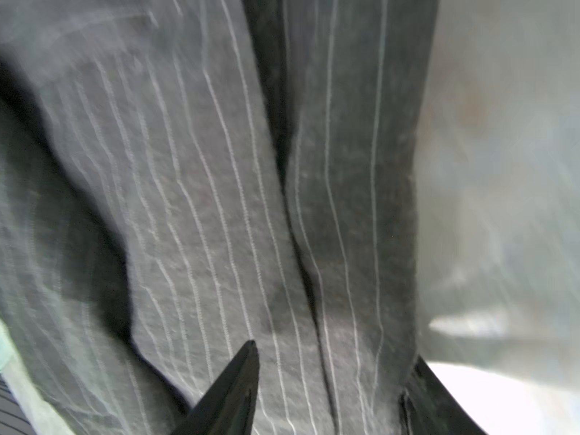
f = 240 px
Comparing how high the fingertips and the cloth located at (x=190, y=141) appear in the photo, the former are lower.
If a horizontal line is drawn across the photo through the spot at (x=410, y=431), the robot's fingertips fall above it.
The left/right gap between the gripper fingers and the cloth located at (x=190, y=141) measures 0.04 m to the left.
